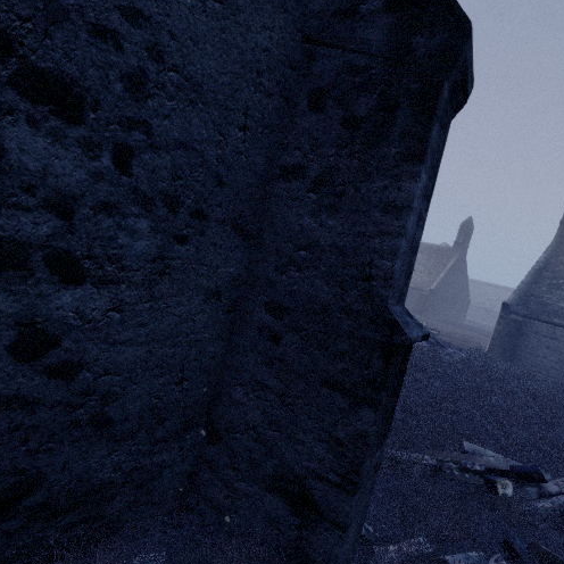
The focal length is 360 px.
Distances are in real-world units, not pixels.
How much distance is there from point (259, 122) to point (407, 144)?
1.00 meters

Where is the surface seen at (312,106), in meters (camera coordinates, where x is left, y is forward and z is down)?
(-0.22, 2.57, -1.21)

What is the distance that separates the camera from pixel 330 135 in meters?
2.50

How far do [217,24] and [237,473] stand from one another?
9.83ft

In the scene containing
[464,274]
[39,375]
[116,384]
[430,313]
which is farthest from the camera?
[464,274]

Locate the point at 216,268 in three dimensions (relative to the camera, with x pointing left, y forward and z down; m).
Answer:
(0.45, 2.59, -0.08)

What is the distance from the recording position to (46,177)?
1.83 m

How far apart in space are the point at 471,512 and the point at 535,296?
70.6ft

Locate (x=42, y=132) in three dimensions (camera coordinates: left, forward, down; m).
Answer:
(1.10, 1.78, -0.68)

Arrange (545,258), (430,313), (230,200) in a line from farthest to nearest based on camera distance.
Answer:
(430,313) → (545,258) → (230,200)

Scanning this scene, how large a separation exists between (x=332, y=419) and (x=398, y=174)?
5.43 ft

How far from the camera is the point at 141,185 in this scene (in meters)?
2.13

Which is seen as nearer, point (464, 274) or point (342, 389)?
point (342, 389)

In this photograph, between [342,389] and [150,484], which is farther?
[150,484]

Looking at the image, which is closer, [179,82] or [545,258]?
[179,82]

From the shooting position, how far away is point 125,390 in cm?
234

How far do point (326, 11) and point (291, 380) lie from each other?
254 centimetres

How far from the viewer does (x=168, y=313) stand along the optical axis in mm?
2418

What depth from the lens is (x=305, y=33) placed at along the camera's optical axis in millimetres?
2594

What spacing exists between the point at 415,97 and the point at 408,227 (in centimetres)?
80

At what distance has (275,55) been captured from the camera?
2.51m

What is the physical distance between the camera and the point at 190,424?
9.01 feet

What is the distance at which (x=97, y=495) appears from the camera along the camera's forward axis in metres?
2.37
